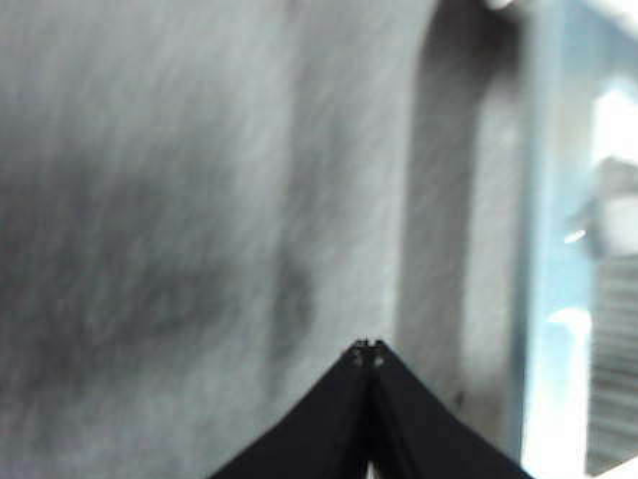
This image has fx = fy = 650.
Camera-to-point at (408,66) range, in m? Roughly 0.173 m.
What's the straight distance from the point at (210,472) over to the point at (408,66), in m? Roughly 0.111 m.
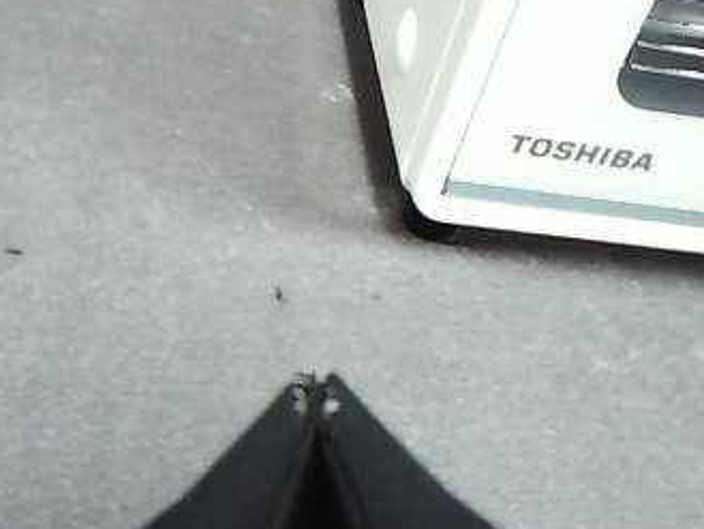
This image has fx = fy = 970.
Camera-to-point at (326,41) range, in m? Roughly 0.373 m.
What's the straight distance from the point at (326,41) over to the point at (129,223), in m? Roughly 0.135 m.
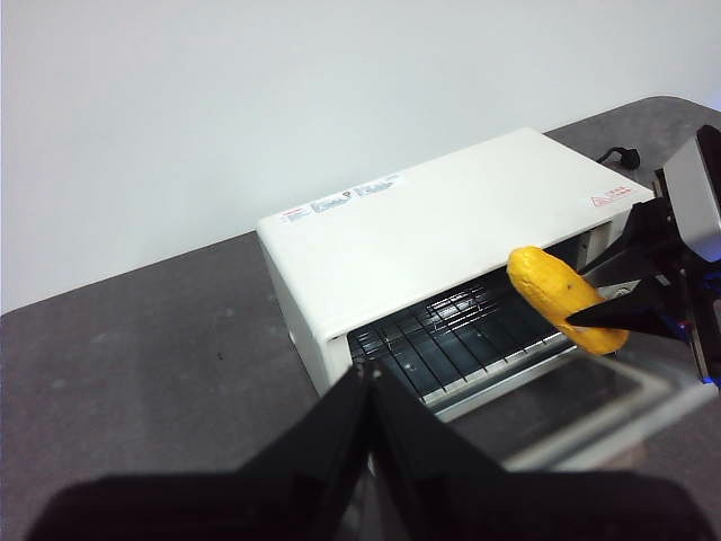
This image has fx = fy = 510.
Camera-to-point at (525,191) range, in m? Roughly 0.517 m.
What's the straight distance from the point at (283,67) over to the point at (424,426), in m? Roughly 0.754 m.
